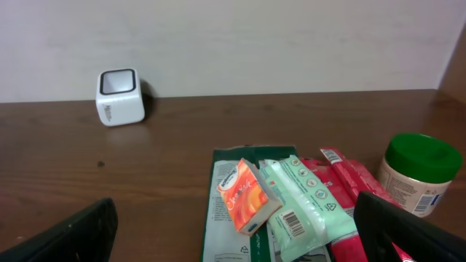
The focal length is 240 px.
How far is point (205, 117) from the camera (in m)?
0.513
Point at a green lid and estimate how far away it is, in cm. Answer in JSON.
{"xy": [420, 173], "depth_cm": 24.8}
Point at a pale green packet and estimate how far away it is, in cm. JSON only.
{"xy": [306, 207], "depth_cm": 25.1}
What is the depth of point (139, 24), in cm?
52.1
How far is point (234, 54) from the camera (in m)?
0.558
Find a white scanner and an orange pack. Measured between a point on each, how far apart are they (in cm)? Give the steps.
White scanner: pixel (118, 97), depth: about 46.5 cm
Orange pack: pixel (246, 196), depth: about 25.4 cm
Offset in the image plane: about 27.4 cm
Depth offset = 46.5 - 25.4 = 21.1 cm
Distance = sqrt(offset in the image plane^2 + depth offset^2) = sqrt(27.4^2 + 21.1^2) = 34.6 cm
